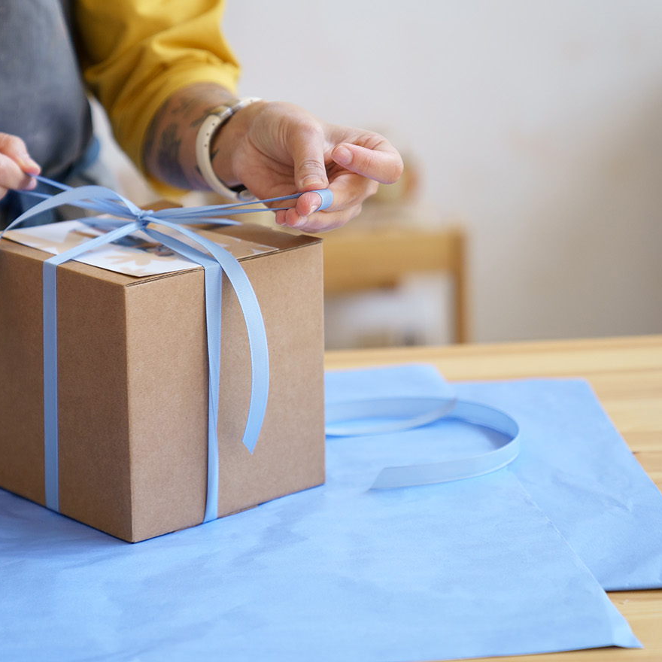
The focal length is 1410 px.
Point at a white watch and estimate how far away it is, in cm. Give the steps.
Position in the image: (208, 147)
Edge pixels: (217, 192), (220, 106)
Span in the image = √((220 − 217)² + (192 − 106)²) = 86 px
Actual span ≈ 5.6 cm
Distance = focal length × actual span / span in the image = 1410 × 5.6 / 86 = 91.8 cm
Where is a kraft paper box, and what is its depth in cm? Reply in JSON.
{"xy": [148, 387], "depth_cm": 74.3}
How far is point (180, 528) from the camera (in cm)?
77.7
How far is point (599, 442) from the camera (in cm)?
85.7
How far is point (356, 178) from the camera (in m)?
0.798
